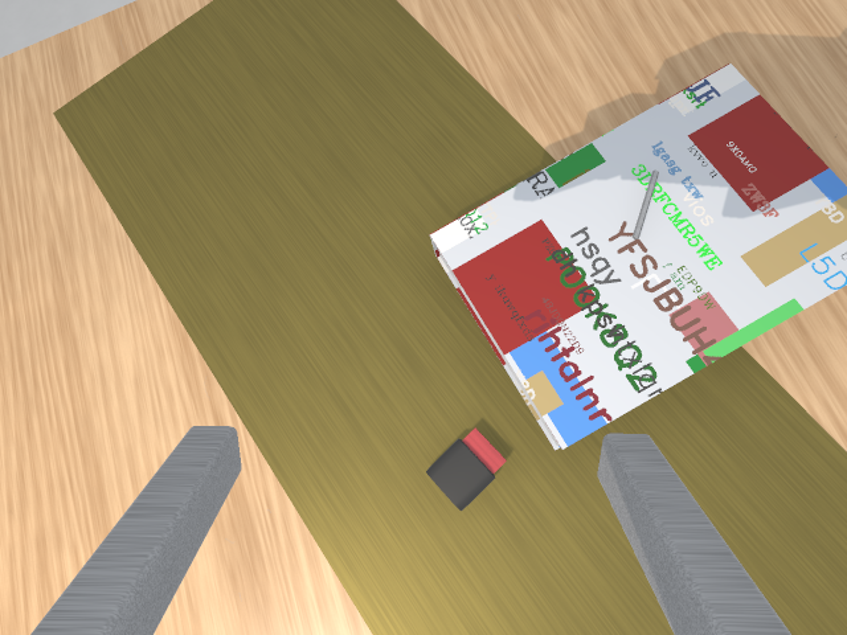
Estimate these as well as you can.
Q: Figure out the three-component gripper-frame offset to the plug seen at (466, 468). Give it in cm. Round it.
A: Estimate: 2 centimeters right, 10 centimeters down and 13 centimeters forward.
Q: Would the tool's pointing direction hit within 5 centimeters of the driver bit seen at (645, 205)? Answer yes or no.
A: no
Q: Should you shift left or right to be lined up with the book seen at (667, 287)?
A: Confirmed: right.
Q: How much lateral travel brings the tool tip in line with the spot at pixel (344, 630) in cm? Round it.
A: Approximately 4 centimeters left.
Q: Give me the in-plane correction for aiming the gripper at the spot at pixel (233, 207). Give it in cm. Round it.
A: Slide 12 centimeters left and 2 centimeters up.
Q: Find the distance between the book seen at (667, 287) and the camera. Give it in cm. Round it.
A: Looks like 25 centimeters.
